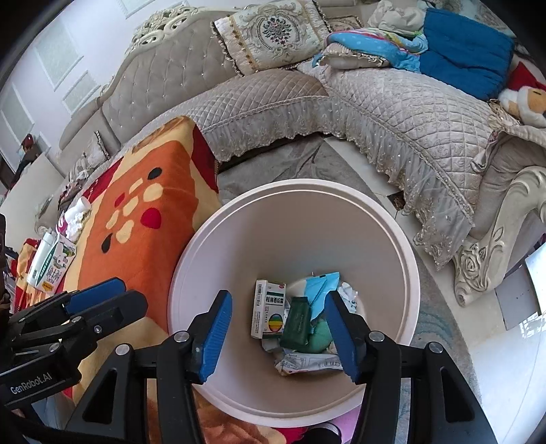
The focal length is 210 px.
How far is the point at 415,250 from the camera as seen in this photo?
0.540 metres

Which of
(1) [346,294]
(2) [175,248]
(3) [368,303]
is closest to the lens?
(2) [175,248]

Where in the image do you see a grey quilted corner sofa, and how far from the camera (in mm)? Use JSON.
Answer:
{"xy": [392, 102], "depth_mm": 429}

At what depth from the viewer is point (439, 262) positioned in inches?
16.88

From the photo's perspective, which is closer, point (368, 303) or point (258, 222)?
point (258, 222)

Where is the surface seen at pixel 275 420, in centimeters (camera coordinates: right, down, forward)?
(0.0, 14.2, 12.3)

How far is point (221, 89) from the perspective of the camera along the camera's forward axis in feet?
2.961

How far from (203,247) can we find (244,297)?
0.435ft

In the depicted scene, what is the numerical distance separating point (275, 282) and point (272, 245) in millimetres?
106

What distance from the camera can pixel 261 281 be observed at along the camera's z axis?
360 millimetres

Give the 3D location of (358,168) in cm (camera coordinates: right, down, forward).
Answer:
(35.8, -31.8, 81.0)

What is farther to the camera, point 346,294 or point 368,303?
point 346,294

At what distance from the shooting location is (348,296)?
36.3 centimetres

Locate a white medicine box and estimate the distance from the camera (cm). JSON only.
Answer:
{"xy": [270, 309], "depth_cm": 35.4}

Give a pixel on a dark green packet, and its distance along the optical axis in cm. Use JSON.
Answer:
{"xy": [299, 321], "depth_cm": 34.8}

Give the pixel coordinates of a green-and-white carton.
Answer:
(51,263)

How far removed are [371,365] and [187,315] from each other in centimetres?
20.9

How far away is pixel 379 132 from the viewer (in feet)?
1.813

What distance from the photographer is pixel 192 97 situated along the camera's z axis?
1.118 meters

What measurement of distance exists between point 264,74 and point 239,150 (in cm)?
44.8

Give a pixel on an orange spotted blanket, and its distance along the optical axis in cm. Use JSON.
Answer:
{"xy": [143, 219], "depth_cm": 20.0}

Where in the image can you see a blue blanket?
(464, 48)

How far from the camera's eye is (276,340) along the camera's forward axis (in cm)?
35.7
